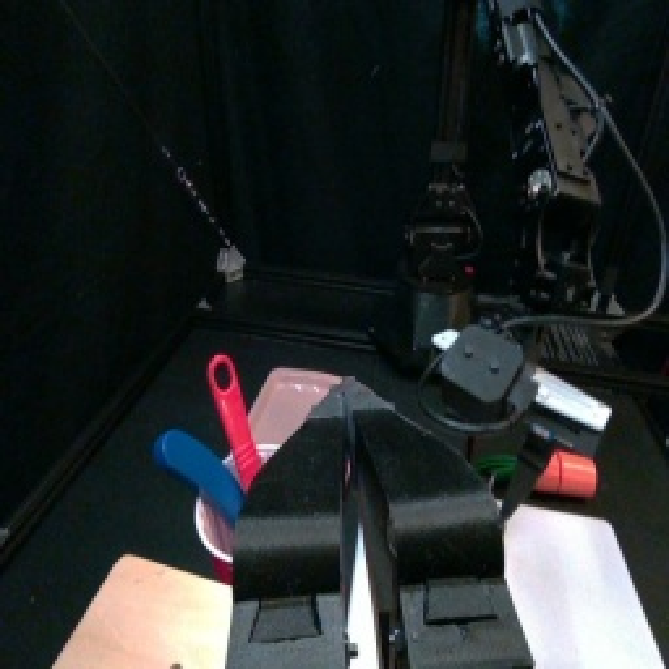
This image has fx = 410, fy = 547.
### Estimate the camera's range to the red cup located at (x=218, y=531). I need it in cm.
about 31.8 cm

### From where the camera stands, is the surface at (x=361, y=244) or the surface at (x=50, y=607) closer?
the surface at (x=50, y=607)

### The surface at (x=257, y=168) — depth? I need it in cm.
about 83.1 cm

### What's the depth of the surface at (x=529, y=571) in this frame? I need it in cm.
about 39.8 cm

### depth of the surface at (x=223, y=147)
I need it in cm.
about 79.0 cm

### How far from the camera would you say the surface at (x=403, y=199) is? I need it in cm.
about 79.0 cm

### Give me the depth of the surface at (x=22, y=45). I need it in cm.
about 42.0 cm

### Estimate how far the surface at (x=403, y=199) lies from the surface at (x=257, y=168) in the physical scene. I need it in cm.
about 30.0 cm

